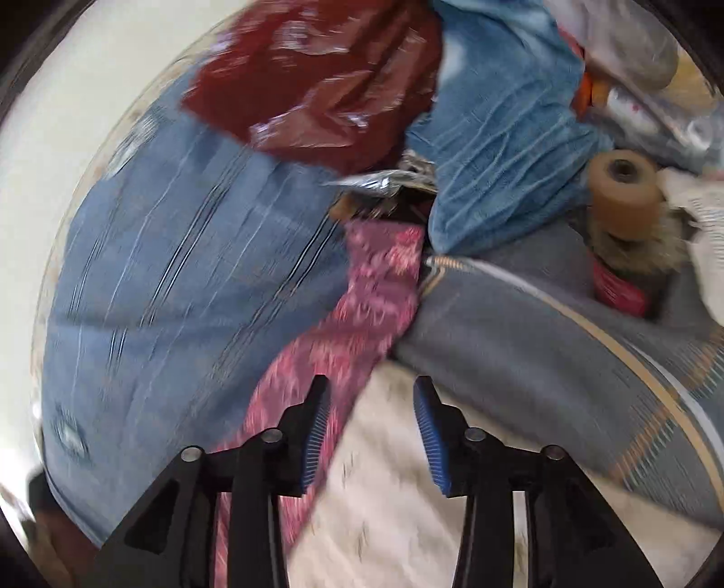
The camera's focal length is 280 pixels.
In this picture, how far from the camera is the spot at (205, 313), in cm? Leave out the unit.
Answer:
30.4
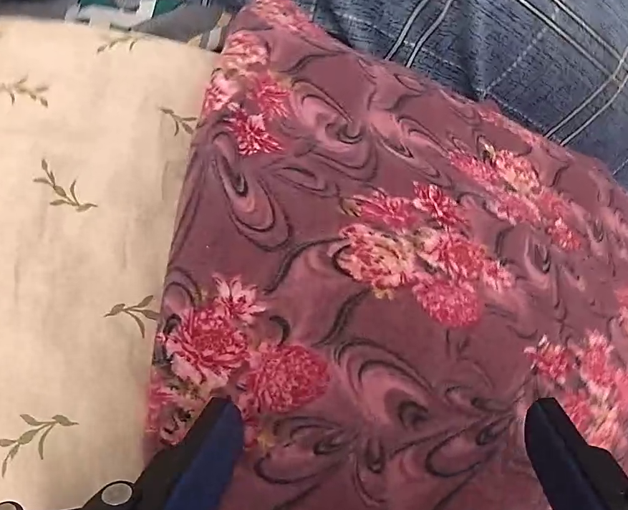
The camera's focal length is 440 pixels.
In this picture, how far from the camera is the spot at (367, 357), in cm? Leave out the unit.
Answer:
12.9
